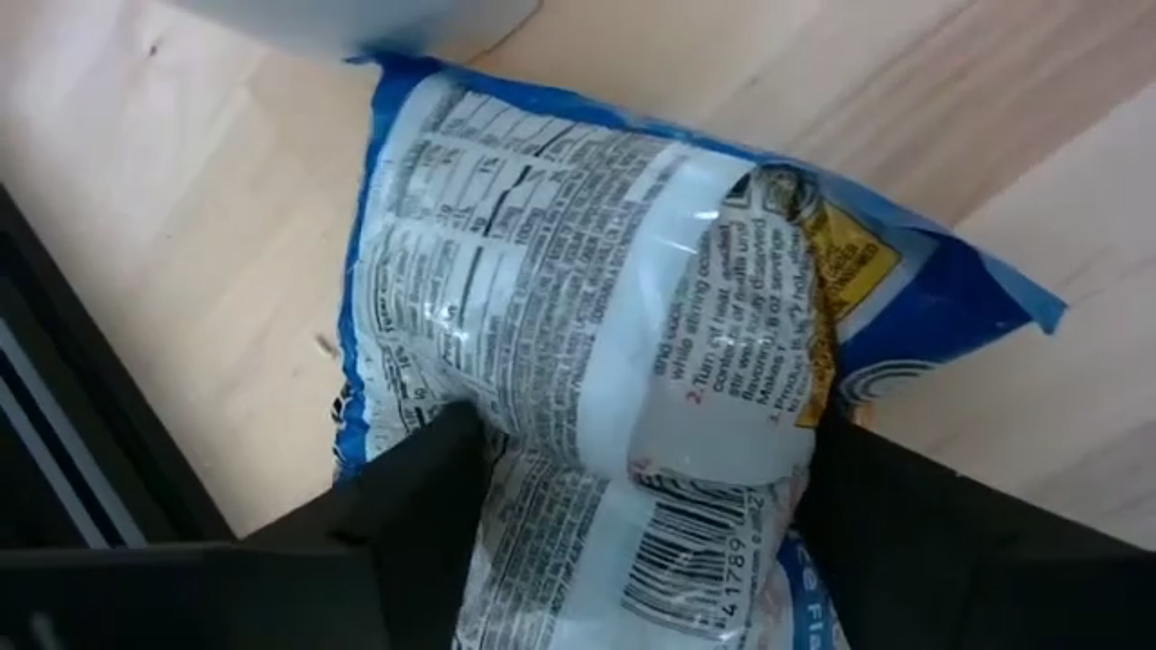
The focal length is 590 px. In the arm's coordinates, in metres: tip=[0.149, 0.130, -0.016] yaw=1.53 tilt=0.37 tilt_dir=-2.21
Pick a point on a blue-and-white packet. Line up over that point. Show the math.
Blue-and-white packet: pixel (615, 378)
Spot straight below the gripper: (637, 431)
Gap right in the picture ~ 0.004 m
Gap up in the picture ~ 0.018 m
Picture right, in the arm's axes = (cos(yaw), sin(yaw)) = (cos(1.53), sin(1.53)) = (0.041, 0.999)
Picture up, in the arm's axes = (-sin(yaw), cos(yaw)) = (-0.999, 0.041)
Move = gap right * picture right + gap up * picture up = 0.004 * (0.041, 0.999) + 0.018 * (-0.999, 0.041) = (-0.018, 0.005) m
New position = tip + move = (0.149, 0.130) + (-0.018, 0.005) = (0.131, 0.135) m
Distance to move = sqrt((-0.018)**2 + 0.005**2) = 0.019 m
Lined up to begin with (within 0.02 m)? 0.019 < 0.02, so yes
